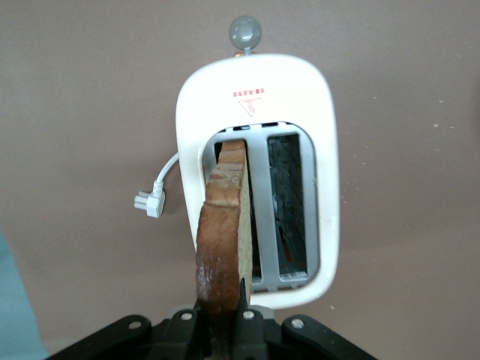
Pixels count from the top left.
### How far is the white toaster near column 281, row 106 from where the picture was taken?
8.4 inches.

